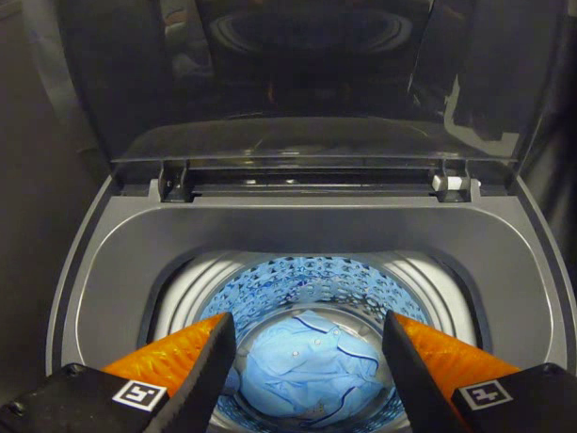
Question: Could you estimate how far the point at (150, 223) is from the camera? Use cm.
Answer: 22.0 cm

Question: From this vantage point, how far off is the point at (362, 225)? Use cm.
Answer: 22.4 cm

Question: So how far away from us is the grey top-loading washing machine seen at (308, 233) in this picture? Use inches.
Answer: 9.2 in

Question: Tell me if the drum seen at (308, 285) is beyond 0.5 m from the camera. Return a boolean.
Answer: false

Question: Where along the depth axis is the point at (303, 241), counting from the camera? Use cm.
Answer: 24.0 cm

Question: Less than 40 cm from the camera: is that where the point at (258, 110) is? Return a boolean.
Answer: true

